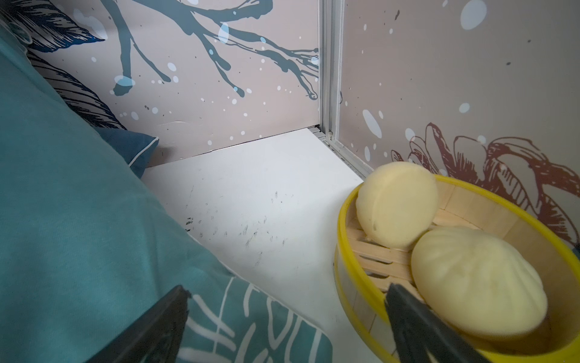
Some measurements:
If I'm looking through this camera, how far away is the spot at (x=507, y=345)?
(a) 13 cm
(b) 2 cm
(c) 4 cm
(d) 8 cm
a
From the camera's point of view, how much farther is the spot at (x=206, y=181) than the spot at (x=272, y=232)?
(a) 16 cm
(b) 10 cm
b
What's the range from the camera to the spot at (x=414, y=204)?
(a) 115 cm
(b) 63 cm
(c) 18 cm
(d) 34 cm
c
Please tell me the depth of the spot at (x=292, y=177) as seen from the camera.
(a) 19 cm
(b) 118 cm
(c) 65 cm
(d) 35 cm
d
What is the distance between the camera and the spot at (x=402, y=45)?
(a) 16 cm
(b) 30 cm
(c) 8 cm
(d) 4 cm
b
Find the distance between the spot at (x=286, y=193) and the camera.
(a) 19 cm
(b) 32 cm
(c) 55 cm
(d) 94 cm
b
